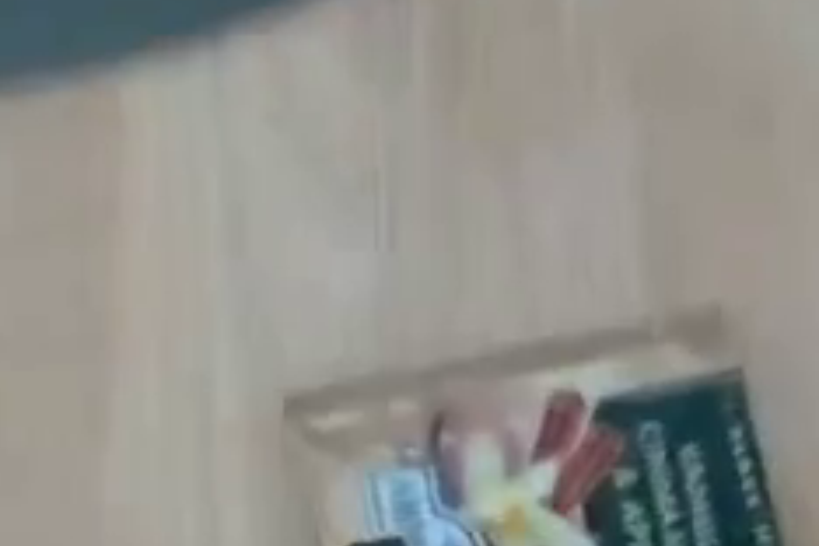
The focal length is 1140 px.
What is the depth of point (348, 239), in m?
0.204
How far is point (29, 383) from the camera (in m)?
0.197
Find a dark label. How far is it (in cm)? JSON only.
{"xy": [680, 523], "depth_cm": 19.3}
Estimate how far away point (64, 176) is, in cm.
20.5
